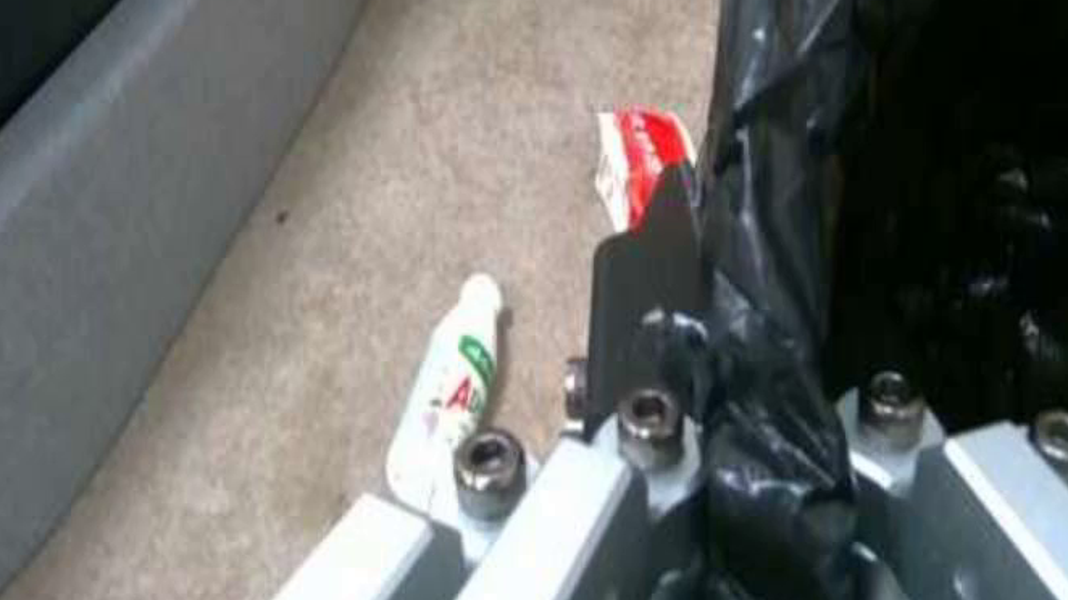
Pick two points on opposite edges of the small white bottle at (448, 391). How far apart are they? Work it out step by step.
Real span ≈ 4.8 cm
Edge pixels: (416, 380), (487, 406)
Apparent span = sqrt((487 - 416)^2 + (406 - 380)^2) = 76 px
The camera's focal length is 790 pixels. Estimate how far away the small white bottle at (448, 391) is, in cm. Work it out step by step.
Depth = focal length * real span / apparent span = 790 * 4.8 / 76 = 49.9 cm
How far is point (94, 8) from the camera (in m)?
0.53
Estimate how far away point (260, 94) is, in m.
0.69
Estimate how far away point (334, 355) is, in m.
0.60
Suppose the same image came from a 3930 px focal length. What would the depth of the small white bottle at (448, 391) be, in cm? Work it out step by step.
Depth = focal length * real span / apparent span = 3930 * 4.8 / 76 = 248.2 cm
